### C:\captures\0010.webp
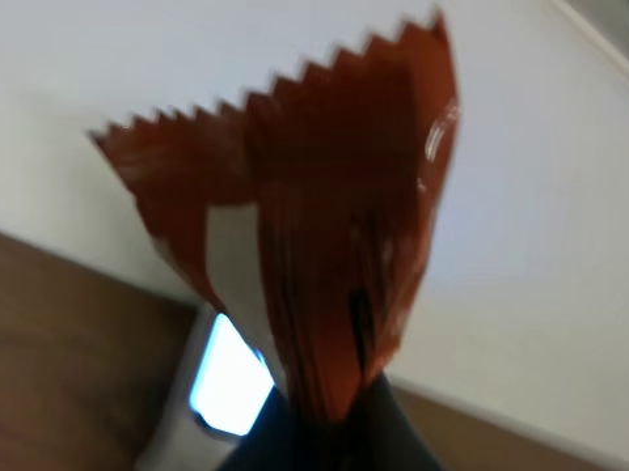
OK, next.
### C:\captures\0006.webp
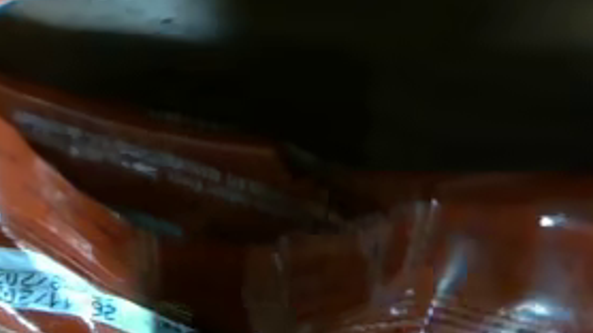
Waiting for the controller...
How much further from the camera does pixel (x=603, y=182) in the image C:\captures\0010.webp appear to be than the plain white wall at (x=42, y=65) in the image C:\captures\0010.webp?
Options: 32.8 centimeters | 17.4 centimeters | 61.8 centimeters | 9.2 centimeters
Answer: 9.2 centimeters
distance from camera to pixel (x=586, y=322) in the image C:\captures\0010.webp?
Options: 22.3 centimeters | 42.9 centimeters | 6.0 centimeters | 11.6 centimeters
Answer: 42.9 centimeters
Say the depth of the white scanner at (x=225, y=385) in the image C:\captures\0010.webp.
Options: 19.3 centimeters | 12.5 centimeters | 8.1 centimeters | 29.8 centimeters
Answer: 29.8 centimeters
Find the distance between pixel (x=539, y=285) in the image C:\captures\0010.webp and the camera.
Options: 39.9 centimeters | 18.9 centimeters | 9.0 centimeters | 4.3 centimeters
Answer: 39.9 centimeters
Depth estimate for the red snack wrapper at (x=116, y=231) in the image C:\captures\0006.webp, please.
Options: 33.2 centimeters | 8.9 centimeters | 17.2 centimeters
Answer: 8.9 centimeters
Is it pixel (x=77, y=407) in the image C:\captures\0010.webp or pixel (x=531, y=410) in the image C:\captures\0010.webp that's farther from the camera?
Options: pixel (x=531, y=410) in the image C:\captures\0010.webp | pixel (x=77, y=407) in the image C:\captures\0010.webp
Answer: pixel (x=531, y=410) in the image C:\captures\0010.webp
